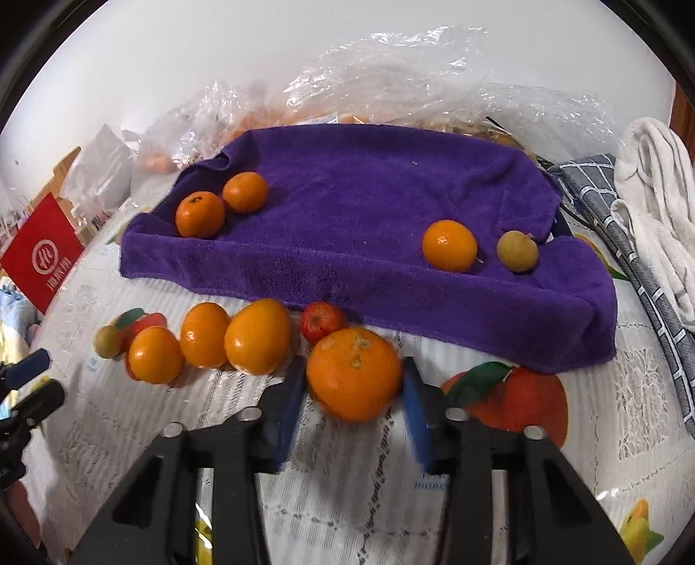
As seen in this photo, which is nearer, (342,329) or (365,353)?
(365,353)

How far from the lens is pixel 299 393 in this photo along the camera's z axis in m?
0.096

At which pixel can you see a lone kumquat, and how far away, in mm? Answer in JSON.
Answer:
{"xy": [450, 246], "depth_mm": 140}

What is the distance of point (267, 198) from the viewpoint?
0.720 feet

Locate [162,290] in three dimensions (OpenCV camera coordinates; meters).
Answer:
(-0.148, -0.004, 0.170)

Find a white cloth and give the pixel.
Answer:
(652, 196)

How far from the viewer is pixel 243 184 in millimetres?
192

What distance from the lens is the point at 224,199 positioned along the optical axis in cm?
19.5

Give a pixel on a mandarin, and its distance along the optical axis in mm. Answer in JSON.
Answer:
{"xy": [354, 374], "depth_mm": 98}

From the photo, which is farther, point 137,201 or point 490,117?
point 137,201

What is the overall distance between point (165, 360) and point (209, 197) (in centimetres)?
12.9

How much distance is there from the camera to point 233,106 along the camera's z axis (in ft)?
0.883

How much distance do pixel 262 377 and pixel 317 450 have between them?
0.156 feet

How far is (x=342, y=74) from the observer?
0.872 feet

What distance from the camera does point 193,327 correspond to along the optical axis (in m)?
0.118

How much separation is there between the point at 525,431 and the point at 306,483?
0.300 feet

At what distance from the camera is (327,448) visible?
106 millimetres

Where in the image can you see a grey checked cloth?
(604,207)

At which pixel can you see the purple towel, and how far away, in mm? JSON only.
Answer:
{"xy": [369, 196], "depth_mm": 211}

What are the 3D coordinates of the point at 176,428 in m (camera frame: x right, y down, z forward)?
(-0.056, 0.042, 0.063)

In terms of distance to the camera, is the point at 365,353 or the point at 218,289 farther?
the point at 218,289

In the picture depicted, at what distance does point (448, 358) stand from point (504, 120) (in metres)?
0.282

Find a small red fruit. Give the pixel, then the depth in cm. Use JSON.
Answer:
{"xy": [322, 320], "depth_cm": 12.5}
